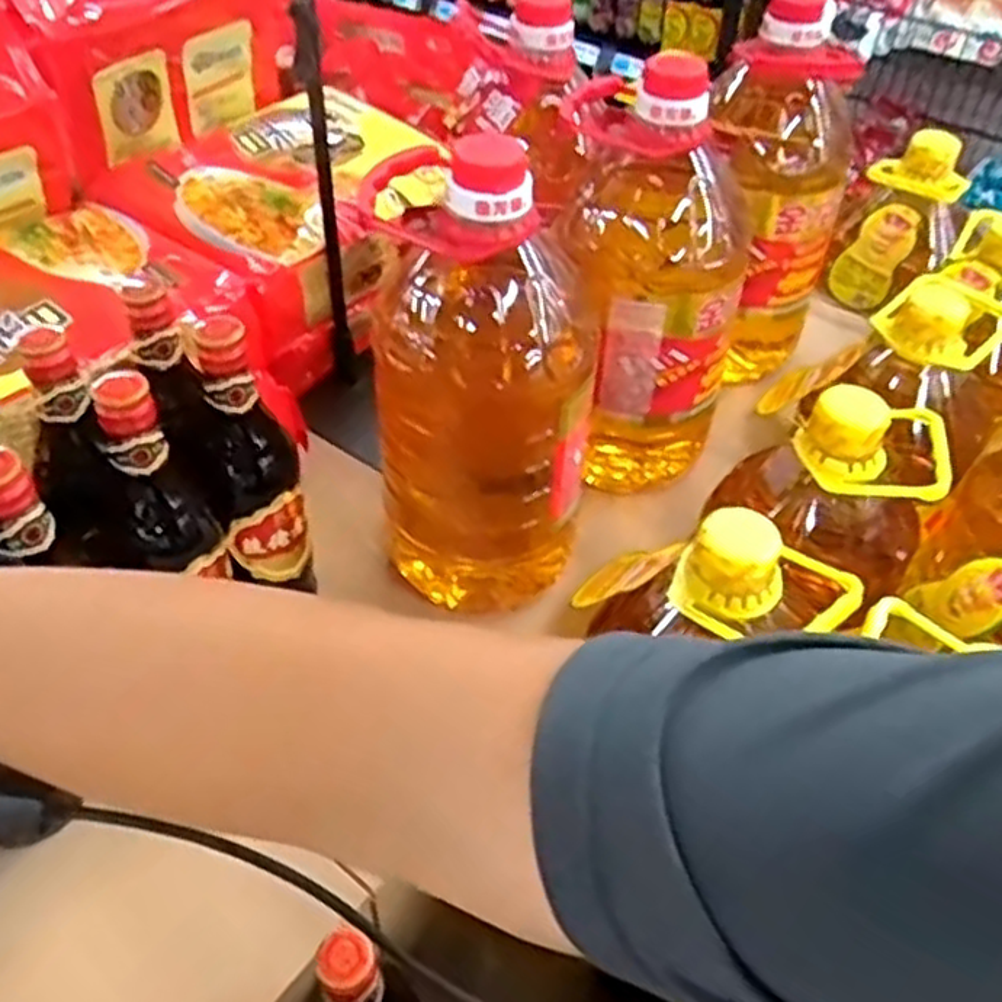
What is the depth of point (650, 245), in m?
0.651
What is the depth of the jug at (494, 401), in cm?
62.0
